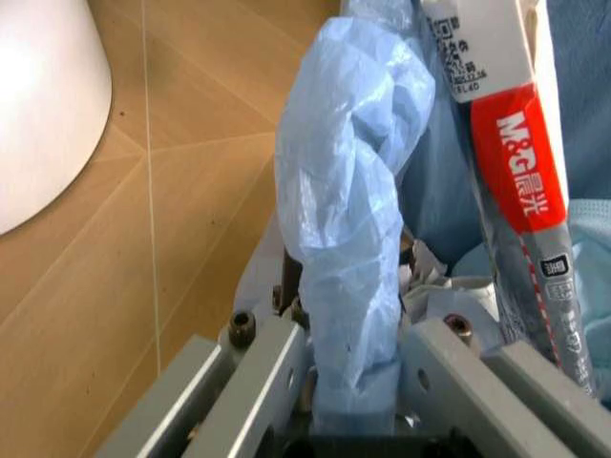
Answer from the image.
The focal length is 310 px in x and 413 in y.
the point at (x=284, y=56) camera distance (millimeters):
537
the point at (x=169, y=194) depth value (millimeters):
421
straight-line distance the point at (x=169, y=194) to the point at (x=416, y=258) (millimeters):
341
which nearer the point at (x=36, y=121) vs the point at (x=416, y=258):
point at (x=416, y=258)
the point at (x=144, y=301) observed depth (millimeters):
369
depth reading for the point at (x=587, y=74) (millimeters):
155
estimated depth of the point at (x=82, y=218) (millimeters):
392
